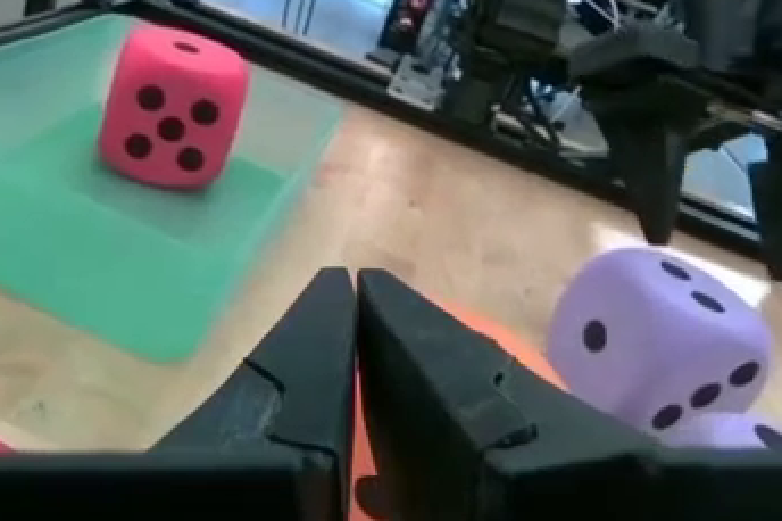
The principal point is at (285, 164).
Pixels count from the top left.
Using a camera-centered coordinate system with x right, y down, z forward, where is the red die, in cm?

(-6.2, -5.2, 43.7)

